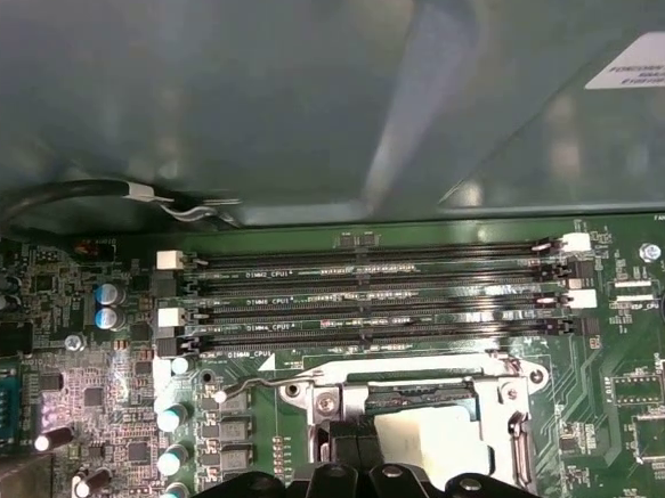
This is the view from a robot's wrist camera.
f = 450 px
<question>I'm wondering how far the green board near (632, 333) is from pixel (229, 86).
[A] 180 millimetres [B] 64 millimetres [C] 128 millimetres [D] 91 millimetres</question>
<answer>[A]</answer>
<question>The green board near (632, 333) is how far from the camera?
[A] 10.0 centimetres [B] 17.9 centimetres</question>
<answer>[B]</answer>
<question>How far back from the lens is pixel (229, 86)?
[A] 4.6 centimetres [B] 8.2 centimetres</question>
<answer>[B]</answer>
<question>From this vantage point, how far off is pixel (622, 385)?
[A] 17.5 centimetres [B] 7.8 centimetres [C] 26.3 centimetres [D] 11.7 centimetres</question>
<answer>[A]</answer>
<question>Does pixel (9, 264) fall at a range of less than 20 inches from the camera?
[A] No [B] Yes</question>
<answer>[B]</answer>
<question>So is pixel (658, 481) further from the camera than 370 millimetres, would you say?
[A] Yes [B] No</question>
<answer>[B]</answer>
